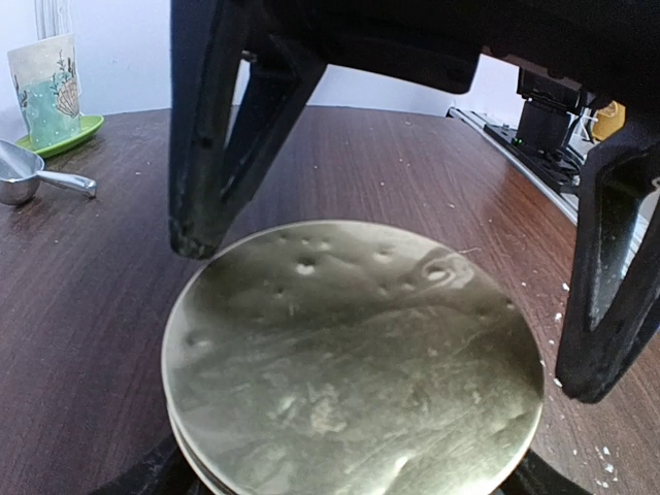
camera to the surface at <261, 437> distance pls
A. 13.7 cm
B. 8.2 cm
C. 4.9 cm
C
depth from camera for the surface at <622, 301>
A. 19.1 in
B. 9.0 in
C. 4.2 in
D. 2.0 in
D
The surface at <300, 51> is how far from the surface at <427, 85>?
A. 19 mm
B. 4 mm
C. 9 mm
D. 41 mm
D
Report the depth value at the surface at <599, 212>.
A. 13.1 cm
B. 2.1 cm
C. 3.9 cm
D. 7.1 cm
D
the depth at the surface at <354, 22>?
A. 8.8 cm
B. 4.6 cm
A
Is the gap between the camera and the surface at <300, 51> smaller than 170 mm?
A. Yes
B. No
A
